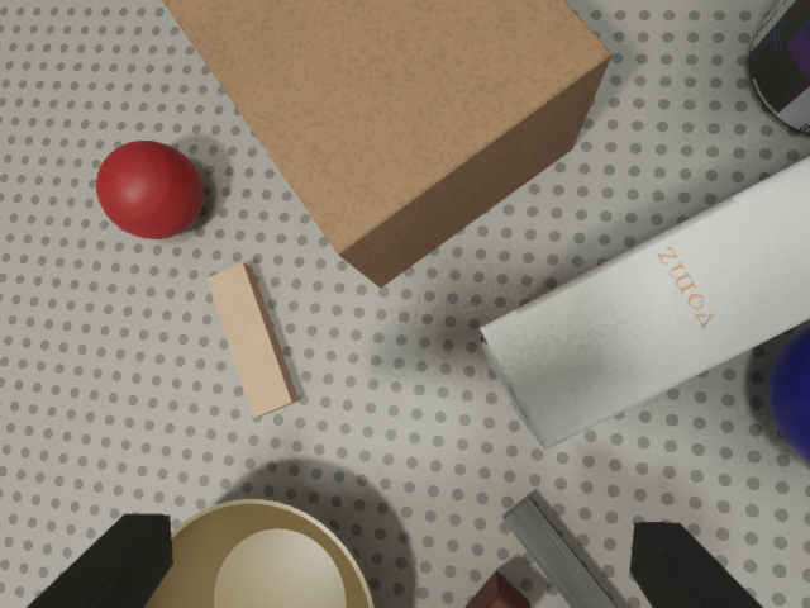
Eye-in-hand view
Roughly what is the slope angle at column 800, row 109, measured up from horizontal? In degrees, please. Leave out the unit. 90
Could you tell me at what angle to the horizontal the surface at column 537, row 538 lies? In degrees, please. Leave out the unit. 0
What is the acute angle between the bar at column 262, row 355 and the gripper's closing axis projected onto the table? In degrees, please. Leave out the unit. 67
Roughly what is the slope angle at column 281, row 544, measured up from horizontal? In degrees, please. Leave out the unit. 0
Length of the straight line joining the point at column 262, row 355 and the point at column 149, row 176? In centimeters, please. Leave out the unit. 9
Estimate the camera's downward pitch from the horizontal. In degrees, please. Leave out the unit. 79
